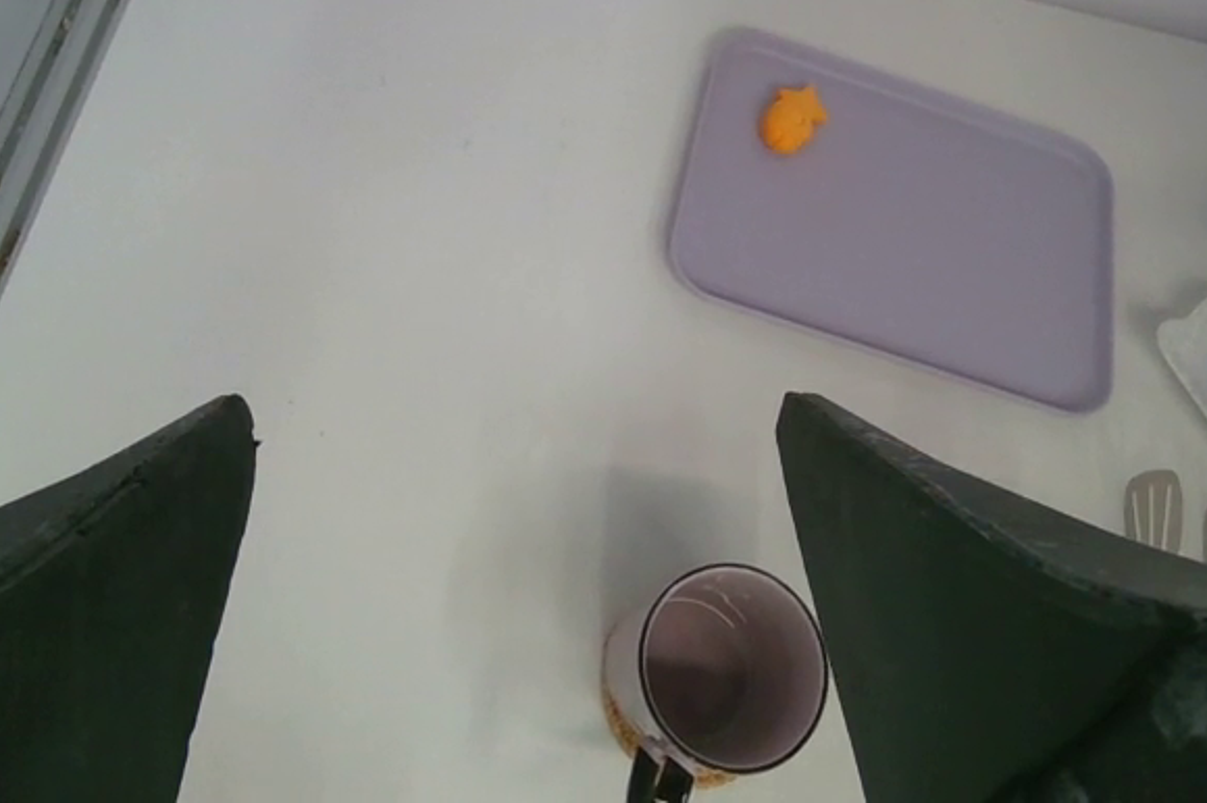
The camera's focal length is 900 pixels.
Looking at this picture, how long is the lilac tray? around 307 mm
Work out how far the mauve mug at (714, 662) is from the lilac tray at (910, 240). around 314 mm
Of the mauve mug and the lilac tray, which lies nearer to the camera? the mauve mug
